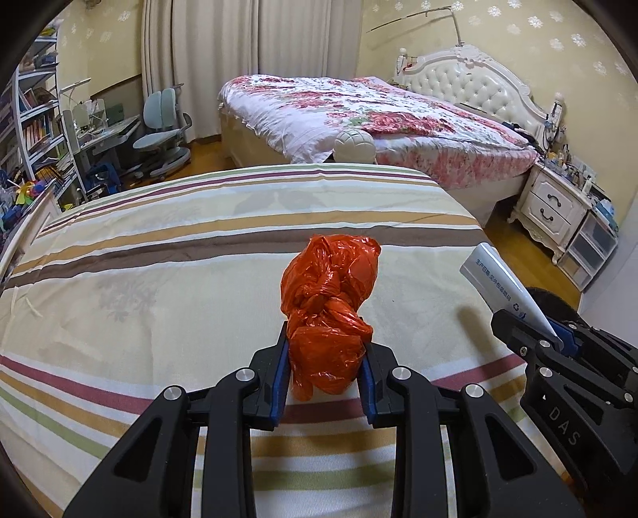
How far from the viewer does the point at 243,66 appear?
1762mm

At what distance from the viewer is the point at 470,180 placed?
0.820 m

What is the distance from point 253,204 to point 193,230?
0.231 ft

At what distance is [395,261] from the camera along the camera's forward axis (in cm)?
20.0

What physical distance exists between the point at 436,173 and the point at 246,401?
808 millimetres

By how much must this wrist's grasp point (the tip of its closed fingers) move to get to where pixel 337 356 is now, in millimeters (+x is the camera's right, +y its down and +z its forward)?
(6, -1, -42)

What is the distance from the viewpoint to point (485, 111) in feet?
4.736

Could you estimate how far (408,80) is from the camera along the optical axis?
6.480 ft

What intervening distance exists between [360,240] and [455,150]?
30.74 inches

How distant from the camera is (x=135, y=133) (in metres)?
1.569

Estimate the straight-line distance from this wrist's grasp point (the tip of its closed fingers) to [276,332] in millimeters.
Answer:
36

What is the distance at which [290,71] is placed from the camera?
6.651ft

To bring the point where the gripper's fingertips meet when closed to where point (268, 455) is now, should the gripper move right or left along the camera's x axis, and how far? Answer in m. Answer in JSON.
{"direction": "left", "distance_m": 0.027}

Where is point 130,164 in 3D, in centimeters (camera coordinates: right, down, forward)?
(-195.5, -105.4, 175.4)

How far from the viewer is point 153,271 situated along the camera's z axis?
179mm

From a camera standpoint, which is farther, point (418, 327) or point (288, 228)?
point (288, 228)

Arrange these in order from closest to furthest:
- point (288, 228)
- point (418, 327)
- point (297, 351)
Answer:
point (297, 351) → point (418, 327) → point (288, 228)

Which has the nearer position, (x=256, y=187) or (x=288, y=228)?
(x=288, y=228)

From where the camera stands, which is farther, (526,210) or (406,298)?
(526,210)

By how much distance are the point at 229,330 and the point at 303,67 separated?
116.88 inches

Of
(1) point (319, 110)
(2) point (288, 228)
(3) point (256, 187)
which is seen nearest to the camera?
(2) point (288, 228)

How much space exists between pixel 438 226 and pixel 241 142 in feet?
4.747

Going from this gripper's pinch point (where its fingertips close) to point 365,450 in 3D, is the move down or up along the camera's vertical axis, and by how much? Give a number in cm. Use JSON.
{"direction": "down", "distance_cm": 6.1}

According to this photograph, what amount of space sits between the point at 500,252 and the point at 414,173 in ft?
4.133

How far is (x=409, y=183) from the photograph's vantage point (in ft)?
1.028

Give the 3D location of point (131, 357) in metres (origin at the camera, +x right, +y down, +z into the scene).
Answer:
(-0.133, 0.062, 0.124)

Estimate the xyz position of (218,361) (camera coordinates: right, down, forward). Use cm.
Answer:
(-6.4, 5.7, 13.3)
